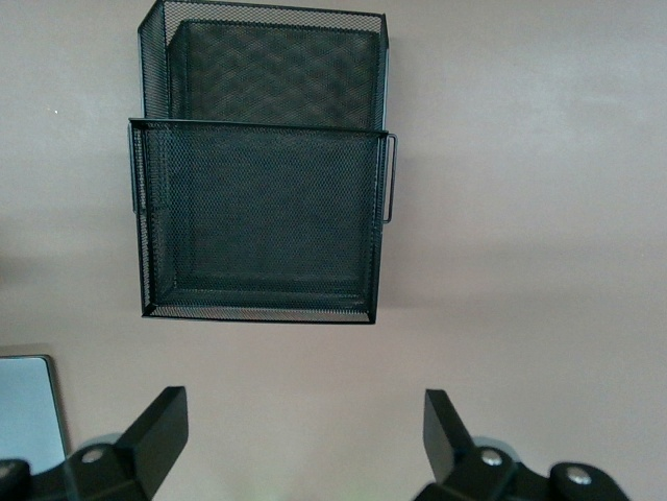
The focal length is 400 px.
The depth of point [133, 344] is 0.582 m.
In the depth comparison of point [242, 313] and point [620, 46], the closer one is point [242, 313].
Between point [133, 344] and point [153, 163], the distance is 0.297 m.
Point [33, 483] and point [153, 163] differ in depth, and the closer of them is point [33, 483].
